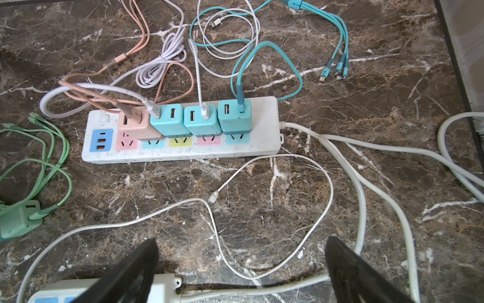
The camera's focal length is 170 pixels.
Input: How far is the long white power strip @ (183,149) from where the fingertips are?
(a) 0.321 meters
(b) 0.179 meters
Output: (b) 0.179 meters
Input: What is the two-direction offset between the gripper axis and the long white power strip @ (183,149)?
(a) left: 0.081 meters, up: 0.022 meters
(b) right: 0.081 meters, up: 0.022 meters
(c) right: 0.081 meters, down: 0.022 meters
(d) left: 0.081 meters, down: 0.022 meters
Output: (d) left: 0.081 meters, down: 0.022 meters
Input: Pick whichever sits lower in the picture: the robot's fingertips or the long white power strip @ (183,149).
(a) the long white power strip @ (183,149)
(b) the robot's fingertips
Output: (b) the robot's fingertips
